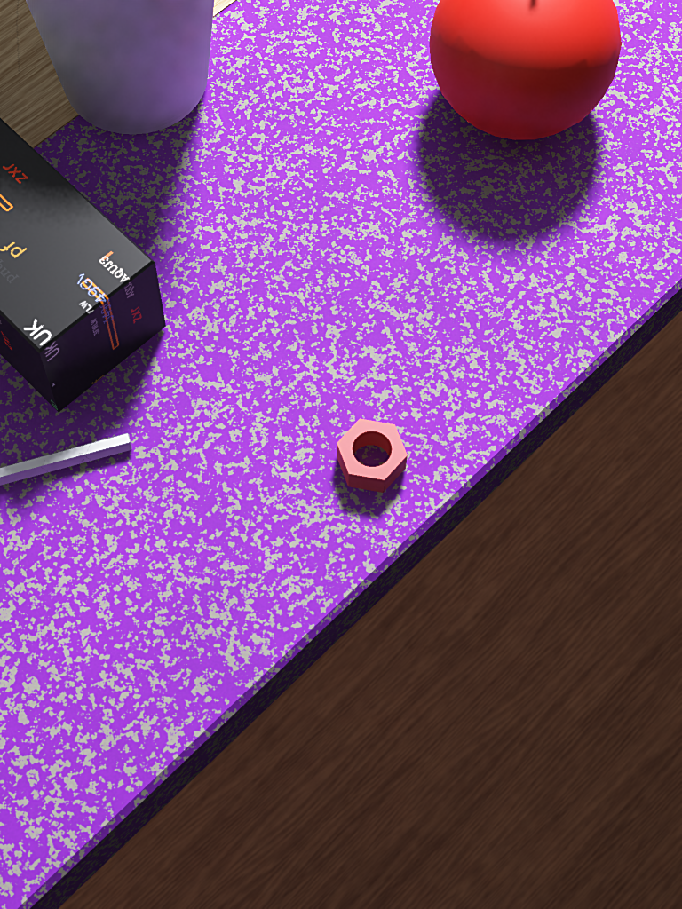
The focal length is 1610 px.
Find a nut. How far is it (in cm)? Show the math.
Pixel: (373, 437)
Opposite edges: (336, 449), (406, 461)
Size in pixels = sqrt((406 - 336)^2 + (461 - 449)^2) = 71 px
Actual size ≈ 2.2 cm
Distance from the camera = focal length * actual size / size in pixels = 1610 * 2.2 / 71 = 49.9 cm
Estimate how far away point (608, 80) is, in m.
0.532
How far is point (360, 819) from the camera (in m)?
1.127
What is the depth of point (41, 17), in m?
0.508
